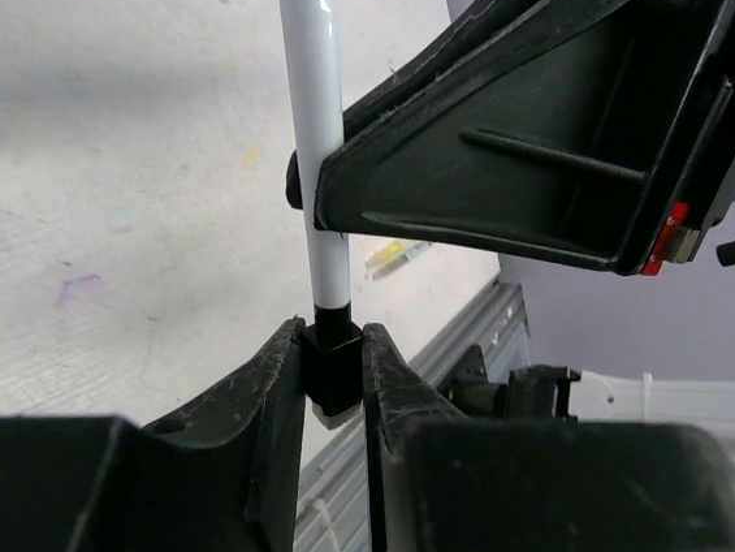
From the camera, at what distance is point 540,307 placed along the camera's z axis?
2.649ft

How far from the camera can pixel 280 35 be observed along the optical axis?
39.6cm

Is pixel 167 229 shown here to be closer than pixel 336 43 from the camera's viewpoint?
No

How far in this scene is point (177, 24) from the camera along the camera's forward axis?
0.318 metres

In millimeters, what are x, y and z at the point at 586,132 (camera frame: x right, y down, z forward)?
(52, -34, 122)

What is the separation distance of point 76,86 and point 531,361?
76.1cm

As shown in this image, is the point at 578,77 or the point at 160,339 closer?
the point at 578,77

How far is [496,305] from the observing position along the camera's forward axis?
74.3 centimetres

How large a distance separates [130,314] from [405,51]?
428 mm

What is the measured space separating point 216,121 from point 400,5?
12.68 inches

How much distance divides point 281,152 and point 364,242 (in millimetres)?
123

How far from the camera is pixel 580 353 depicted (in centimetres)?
79.9

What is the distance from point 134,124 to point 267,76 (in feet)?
0.416

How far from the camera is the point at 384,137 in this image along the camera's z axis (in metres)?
0.100

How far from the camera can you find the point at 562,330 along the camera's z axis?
2.630ft

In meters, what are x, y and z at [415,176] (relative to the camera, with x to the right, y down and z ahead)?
(0.010, -0.020, 0.106)

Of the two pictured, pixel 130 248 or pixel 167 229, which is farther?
pixel 167 229

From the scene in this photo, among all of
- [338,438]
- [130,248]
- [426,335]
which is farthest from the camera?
[426,335]

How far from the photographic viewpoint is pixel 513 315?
794mm

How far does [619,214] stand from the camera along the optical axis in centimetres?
12.4

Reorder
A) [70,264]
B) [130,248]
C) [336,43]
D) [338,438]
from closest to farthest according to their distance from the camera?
[336,43]
[70,264]
[130,248]
[338,438]

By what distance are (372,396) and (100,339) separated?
0.226 m

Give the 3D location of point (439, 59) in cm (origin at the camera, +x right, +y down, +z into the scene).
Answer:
(1.6, -4.9, 11.6)
